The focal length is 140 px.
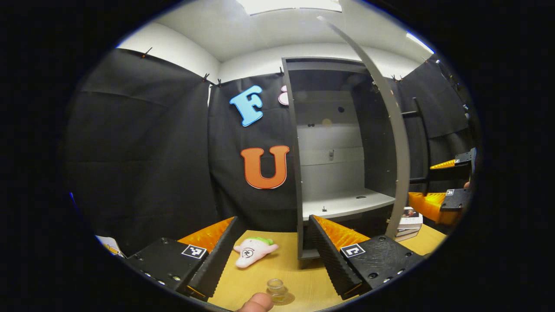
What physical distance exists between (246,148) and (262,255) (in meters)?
0.69

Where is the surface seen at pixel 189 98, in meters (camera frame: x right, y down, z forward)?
(-0.584, -0.452, 0.718)

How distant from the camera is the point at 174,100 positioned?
61.9 centimetres

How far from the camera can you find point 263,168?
81.5 centimetres

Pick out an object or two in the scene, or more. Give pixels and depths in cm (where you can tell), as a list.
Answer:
- pink plush toy (253, 251): 44.5 cm
- small clear bottle (275, 287)
- grey cabinet (334, 143): 63.6 cm
- table (282, 268)

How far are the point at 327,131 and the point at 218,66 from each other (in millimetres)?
1928

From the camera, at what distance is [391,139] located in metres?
0.35

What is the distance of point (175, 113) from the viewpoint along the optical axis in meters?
0.64

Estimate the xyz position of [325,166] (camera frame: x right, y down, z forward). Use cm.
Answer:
(23.6, 4.8, 63.1)

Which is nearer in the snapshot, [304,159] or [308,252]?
[308,252]

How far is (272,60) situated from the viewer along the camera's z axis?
134.9 cm

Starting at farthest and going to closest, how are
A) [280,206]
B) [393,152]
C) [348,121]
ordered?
1. [280,206]
2. [348,121]
3. [393,152]

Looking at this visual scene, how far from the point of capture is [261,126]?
0.87 metres

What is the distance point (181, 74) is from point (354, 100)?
1.12 meters

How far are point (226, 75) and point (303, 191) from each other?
1.79 metres

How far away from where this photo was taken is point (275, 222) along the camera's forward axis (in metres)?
0.77

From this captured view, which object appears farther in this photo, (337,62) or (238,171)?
(238,171)

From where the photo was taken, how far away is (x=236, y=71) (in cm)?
141.2
